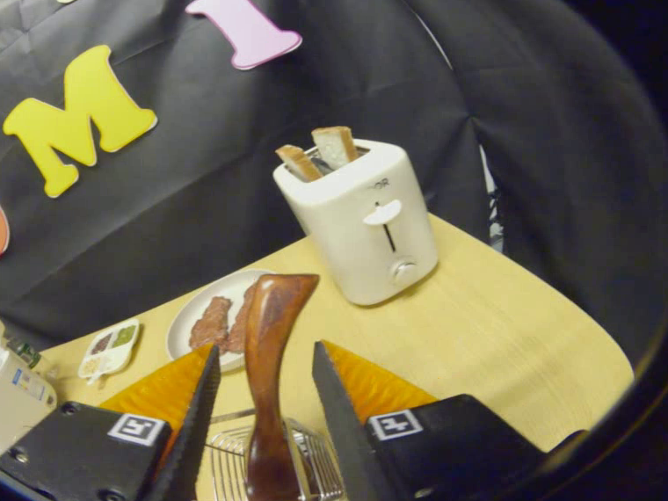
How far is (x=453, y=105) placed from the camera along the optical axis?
594 mm

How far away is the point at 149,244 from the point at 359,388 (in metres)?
0.608

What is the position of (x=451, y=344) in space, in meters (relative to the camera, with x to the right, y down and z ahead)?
(0.115, 0.098, 0.235)

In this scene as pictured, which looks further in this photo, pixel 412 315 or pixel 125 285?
pixel 125 285

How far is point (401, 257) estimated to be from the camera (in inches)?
10.86

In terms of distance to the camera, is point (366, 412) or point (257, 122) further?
point (257, 122)

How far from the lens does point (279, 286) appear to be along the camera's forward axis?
4.52 inches

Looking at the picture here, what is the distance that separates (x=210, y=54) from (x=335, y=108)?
29.9 centimetres

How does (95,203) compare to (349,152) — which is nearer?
(349,152)

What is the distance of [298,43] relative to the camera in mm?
446

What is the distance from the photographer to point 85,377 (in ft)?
1.043

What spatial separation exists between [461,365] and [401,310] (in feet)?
0.334

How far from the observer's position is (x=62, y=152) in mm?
364

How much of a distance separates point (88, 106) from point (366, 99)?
625 millimetres

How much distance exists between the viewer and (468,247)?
0.332 metres

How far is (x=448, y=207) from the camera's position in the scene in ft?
2.475

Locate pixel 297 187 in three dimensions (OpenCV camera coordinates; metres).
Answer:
(-0.034, -0.069, 0.264)

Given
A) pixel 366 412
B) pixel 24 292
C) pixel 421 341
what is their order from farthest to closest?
pixel 24 292, pixel 421 341, pixel 366 412

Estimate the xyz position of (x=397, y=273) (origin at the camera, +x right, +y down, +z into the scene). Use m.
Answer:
(0.065, 0.026, 0.280)

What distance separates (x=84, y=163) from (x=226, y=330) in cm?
51.5

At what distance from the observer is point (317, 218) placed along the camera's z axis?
24.1 centimetres

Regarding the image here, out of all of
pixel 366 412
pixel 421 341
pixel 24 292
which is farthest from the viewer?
pixel 24 292

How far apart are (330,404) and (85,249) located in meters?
0.684
